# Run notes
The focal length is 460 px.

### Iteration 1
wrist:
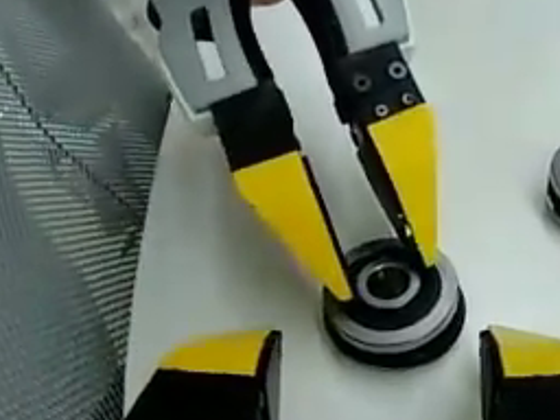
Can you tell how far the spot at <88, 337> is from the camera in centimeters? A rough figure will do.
19

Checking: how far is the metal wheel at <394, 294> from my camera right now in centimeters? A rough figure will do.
13

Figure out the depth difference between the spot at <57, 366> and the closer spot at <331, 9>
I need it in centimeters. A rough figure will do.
4


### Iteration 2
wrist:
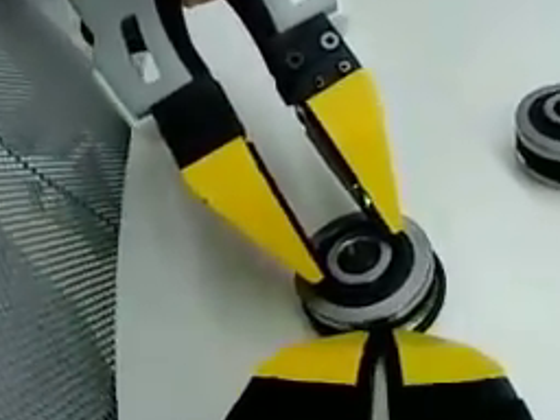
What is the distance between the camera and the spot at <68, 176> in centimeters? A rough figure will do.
24

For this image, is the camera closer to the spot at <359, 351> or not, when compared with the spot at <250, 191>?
Yes.


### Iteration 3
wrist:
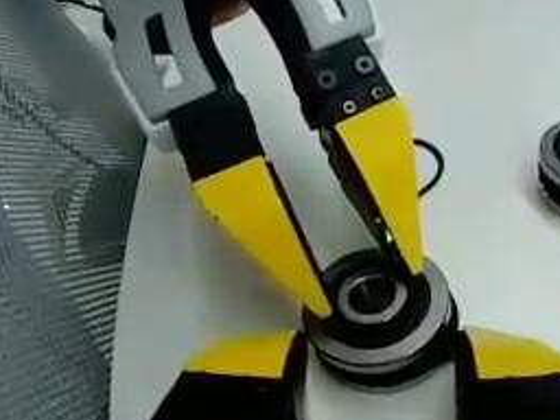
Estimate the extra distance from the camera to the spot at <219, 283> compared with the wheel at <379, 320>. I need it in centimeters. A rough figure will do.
6

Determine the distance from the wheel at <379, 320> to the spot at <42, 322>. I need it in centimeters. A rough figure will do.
14

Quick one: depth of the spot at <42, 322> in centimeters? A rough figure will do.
18


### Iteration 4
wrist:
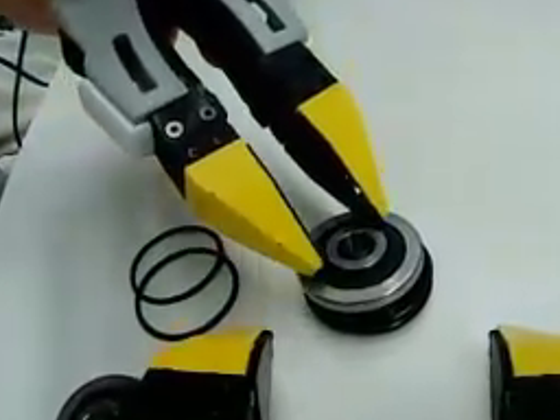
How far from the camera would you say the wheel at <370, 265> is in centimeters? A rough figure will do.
14

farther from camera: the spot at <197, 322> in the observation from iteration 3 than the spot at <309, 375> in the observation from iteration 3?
Yes.

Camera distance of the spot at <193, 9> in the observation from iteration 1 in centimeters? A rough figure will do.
14

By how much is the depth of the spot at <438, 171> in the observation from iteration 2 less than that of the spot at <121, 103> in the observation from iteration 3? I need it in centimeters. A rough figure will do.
13

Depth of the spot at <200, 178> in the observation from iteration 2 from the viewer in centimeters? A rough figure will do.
13

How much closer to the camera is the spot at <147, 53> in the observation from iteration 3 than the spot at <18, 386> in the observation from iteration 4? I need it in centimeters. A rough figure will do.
3

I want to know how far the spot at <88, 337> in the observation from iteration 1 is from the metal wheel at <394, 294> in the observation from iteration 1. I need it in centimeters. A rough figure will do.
13

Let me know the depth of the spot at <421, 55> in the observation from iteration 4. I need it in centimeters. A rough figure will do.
29

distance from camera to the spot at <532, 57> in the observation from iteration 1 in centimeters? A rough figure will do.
24

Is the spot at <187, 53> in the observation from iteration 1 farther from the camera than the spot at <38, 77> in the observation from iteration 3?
No.

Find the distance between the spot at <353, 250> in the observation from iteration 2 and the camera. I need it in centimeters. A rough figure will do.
14

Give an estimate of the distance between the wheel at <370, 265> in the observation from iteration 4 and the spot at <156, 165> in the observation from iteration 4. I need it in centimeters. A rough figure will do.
16

